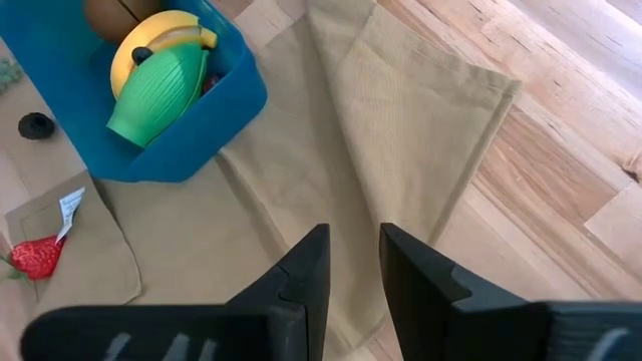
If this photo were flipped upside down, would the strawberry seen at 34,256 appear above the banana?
yes

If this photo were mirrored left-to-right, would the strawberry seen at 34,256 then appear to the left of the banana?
no

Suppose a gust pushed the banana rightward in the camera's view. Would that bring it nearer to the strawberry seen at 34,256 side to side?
no

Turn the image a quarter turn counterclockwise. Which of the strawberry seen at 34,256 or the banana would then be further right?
the strawberry

